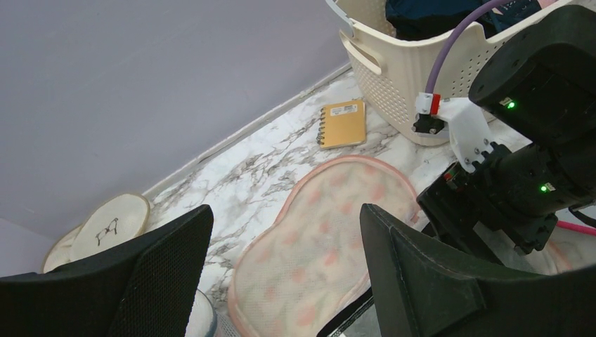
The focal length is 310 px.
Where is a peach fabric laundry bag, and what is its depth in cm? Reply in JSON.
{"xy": [301, 273], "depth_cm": 42.5}
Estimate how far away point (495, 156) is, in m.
0.273
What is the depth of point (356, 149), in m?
0.519
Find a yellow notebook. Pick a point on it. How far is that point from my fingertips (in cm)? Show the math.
Where the fingertips would meet: at (285, 210), depth ≈ 14.9 cm
Yellow notebook: at (342, 128), depth ≈ 54.7 cm
Ahead = object depth - fingertip depth = 54.7 - 14.9 = 39.8 cm
Right of the fingertips ≈ 8.2 cm
Down from the fingertips ≈ -9.8 cm
Distance = sqrt(ahead^2 + right^2 + down^2) = sqrt(39.8^2 + 8.2^2 + (-9.8)^2) = 41.8 cm
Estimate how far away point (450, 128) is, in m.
0.265
